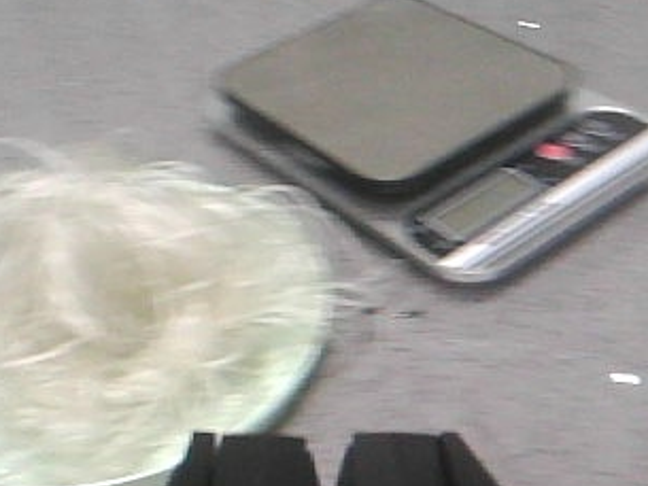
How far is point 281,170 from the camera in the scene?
1.633ft

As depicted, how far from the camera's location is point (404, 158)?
0.46 metres

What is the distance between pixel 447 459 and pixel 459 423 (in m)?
0.28

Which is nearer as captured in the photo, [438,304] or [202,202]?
[202,202]

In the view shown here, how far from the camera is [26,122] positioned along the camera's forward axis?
595mm

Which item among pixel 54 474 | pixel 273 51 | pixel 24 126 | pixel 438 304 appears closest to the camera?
pixel 54 474

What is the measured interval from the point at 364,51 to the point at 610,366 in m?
0.22

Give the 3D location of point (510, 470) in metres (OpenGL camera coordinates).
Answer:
(0.066, -0.080, -0.367)

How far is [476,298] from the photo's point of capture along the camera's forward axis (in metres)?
0.44

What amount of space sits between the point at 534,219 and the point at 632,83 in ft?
0.53

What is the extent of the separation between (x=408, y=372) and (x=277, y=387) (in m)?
0.05

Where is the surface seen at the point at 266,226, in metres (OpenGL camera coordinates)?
(-0.025, 0.007, -0.453)

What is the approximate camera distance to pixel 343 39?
21.77 inches

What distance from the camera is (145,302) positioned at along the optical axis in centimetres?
37.6

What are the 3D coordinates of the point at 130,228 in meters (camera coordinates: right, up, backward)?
(-0.068, 0.005, -0.369)

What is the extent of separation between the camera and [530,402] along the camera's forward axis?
0.39m

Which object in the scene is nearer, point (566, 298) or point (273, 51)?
point (566, 298)

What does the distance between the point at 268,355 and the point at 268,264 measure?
0.04 m

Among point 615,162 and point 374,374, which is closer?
point 374,374

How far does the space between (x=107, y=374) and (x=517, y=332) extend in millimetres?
163

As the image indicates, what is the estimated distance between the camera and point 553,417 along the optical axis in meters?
0.38

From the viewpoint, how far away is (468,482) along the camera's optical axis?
10.2 cm

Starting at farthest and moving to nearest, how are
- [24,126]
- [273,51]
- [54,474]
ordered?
1. [24,126]
2. [273,51]
3. [54,474]
